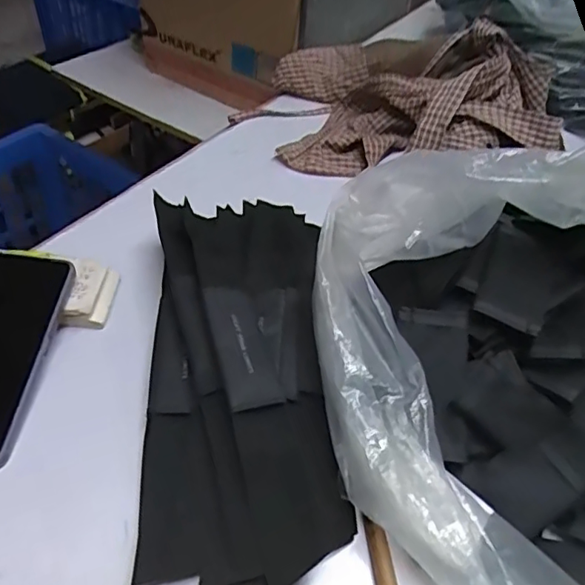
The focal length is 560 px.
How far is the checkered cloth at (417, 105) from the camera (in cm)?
71.5
